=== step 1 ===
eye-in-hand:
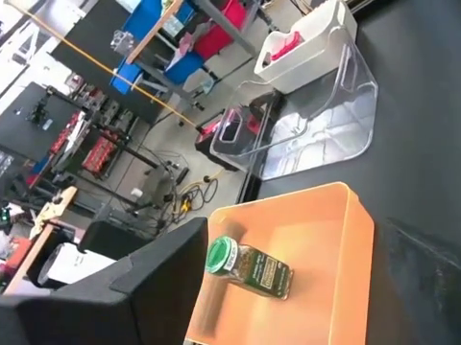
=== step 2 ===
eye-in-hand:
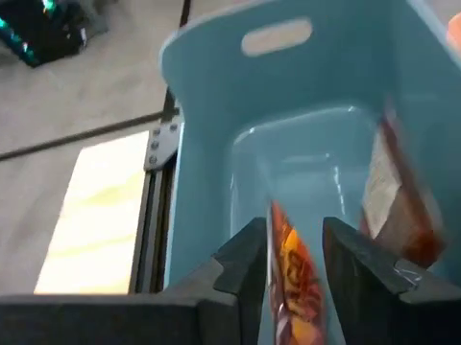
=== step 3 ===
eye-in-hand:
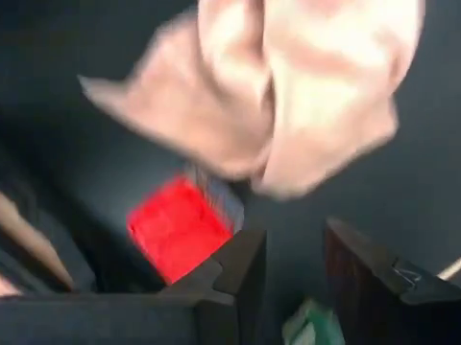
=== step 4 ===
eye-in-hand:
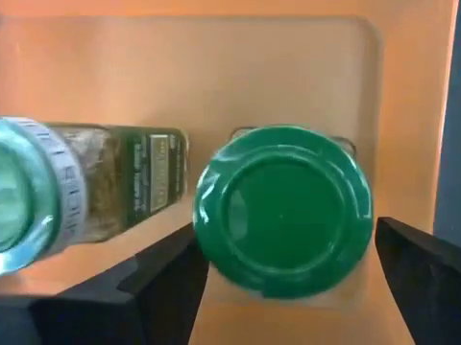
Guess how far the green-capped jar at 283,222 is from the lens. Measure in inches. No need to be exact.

3

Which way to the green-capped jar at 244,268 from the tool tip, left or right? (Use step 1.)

left

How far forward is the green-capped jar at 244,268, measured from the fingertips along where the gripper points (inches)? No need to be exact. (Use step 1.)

8

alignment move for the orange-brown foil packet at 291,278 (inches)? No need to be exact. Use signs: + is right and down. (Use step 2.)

(0, 1)

